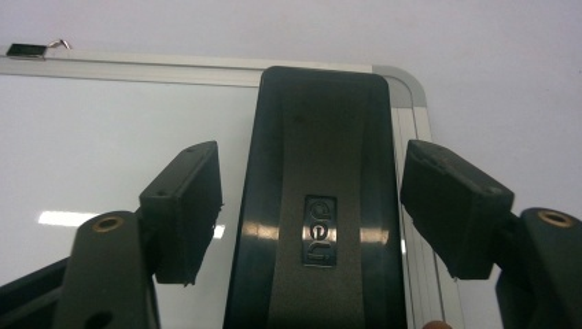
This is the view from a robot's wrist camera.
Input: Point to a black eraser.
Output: (320, 206)
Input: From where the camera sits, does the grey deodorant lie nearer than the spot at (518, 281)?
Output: I can't spot any grey deodorant.
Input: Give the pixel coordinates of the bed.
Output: I can't see the bed here.
